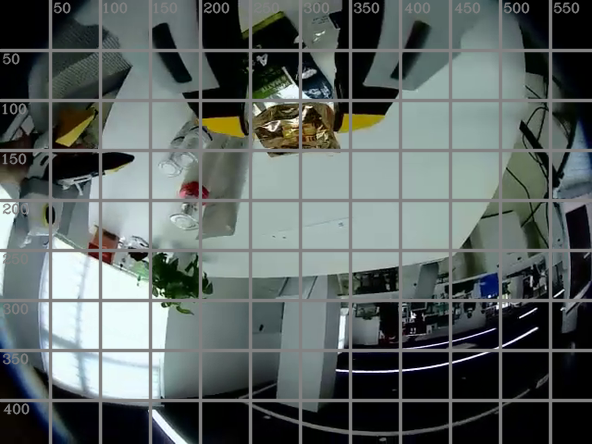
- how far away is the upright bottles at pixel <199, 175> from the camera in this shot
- 0.23 m
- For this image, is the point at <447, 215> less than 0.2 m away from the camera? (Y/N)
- N
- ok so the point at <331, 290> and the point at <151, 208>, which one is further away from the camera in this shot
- The point at <331, 290>
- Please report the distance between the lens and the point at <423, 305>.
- 3.12 m
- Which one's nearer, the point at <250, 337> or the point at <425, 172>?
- The point at <425, 172>
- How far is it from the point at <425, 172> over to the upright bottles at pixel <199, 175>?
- 0.41 m
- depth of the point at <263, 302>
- 3.37 m
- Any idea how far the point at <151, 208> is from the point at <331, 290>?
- 2.79 m
